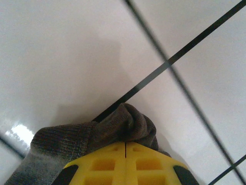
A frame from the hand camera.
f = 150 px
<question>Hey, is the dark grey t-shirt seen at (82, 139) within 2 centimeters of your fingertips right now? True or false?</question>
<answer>False</answer>
